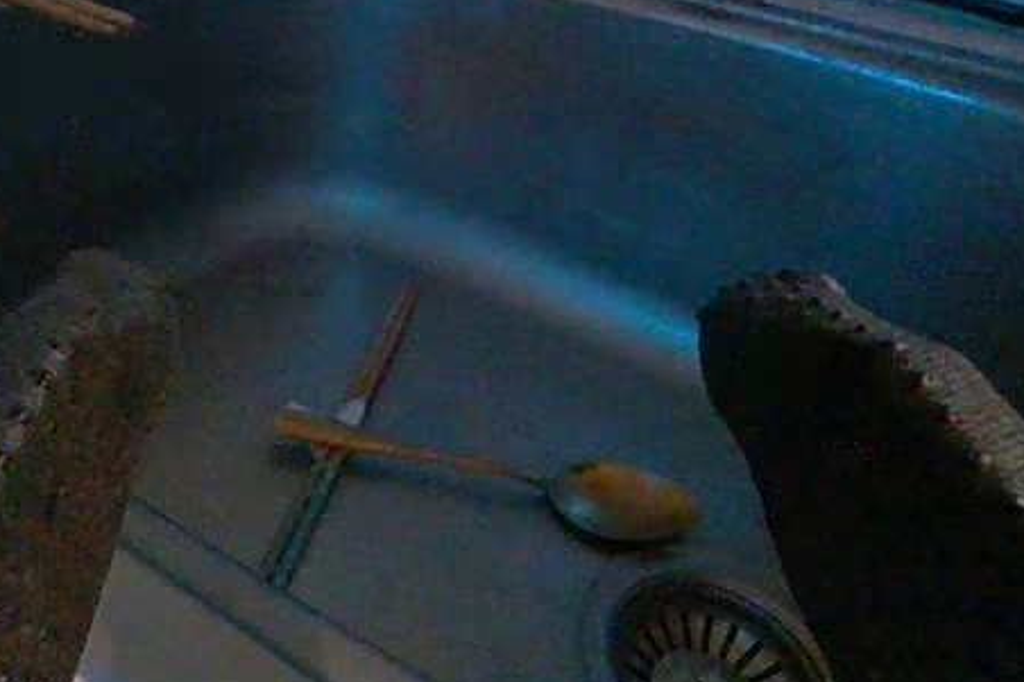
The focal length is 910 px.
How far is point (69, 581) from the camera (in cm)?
7.5
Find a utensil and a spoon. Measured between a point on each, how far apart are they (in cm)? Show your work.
Utensil: pixel (288, 547), depth ≈ 37.2 cm
Spoon: pixel (617, 501), depth ≈ 38.9 cm
Offset across the image ≈ 14.0 cm
Depth offset = 38.9 − 37.2 = 1.7 cm
Straight-line distance = √(offset across the image² + depth offset²) = √(14.0² + 1.7²) = 14.1 cm
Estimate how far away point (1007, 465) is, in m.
0.064
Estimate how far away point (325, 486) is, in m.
0.395
